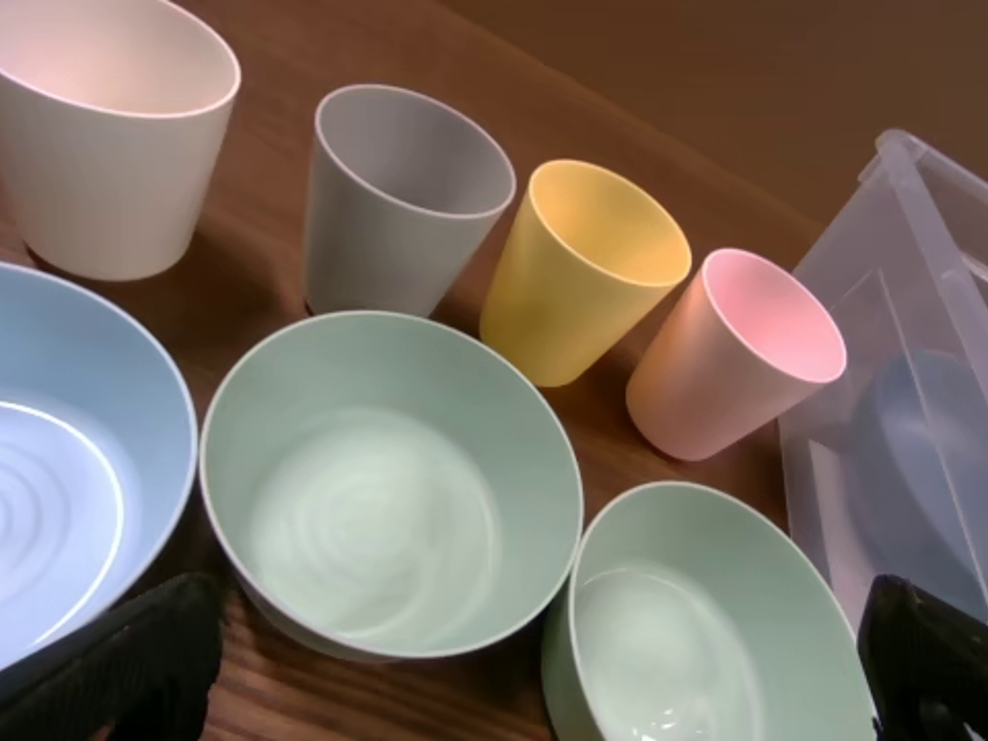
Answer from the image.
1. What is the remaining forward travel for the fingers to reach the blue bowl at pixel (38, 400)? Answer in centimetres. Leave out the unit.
10.9
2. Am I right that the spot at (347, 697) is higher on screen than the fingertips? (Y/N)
N
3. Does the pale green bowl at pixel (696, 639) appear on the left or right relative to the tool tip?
right
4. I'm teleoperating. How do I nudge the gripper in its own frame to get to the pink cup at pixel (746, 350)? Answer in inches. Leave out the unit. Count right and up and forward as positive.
3.1, -1.4, 6.6
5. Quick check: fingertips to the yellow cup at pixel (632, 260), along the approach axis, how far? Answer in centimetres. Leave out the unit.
23.0
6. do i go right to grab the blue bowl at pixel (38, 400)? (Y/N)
N
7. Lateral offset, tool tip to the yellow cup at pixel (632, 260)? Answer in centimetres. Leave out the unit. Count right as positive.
4.0
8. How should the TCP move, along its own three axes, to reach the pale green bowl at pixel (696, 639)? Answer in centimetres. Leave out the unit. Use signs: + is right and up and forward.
6.0, -13.8, 11.9
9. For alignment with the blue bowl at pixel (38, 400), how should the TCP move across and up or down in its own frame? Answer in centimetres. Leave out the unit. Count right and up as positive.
-15.7, -2.6
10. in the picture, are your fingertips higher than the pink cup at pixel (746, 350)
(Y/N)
N
